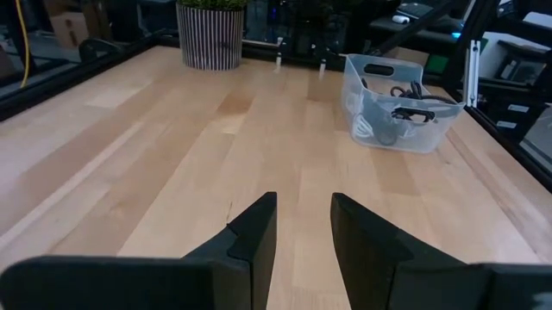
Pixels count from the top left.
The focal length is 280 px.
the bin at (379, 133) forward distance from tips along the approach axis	28.9 cm
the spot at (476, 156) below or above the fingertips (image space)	above
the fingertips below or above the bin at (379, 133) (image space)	below
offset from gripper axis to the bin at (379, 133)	right: 13.2 cm, down: 4.7 cm
